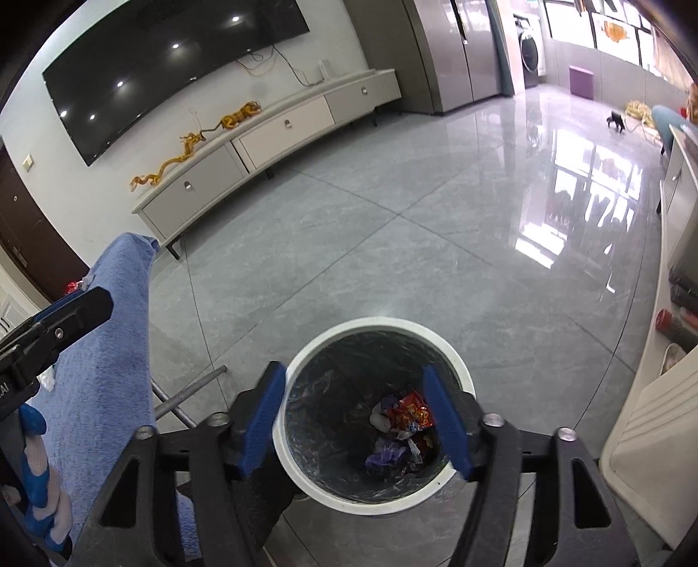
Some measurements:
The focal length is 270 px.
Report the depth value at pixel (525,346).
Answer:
Approximately 0.504 meters.
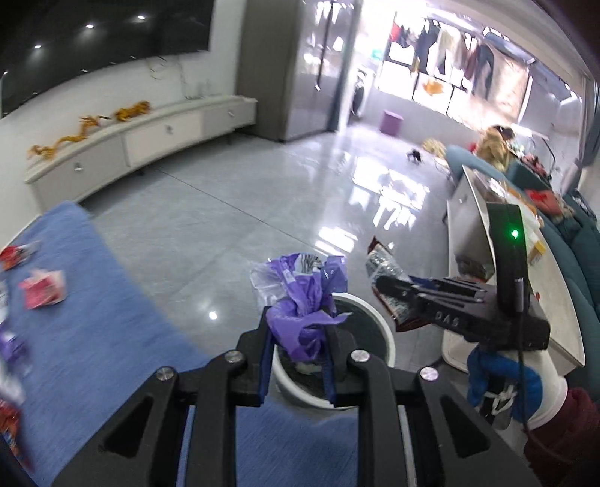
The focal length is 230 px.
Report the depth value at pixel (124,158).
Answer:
Approximately 0.976 meters.
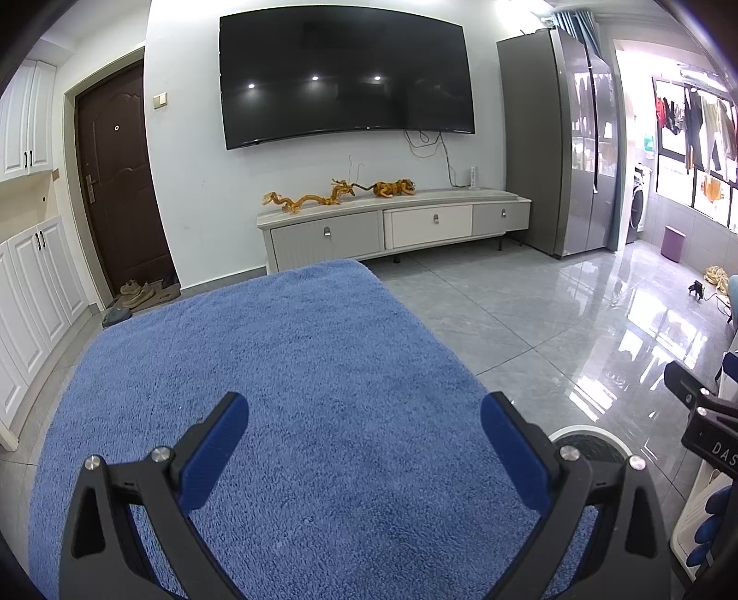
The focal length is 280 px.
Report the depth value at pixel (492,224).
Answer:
Approximately 1.688 meters.
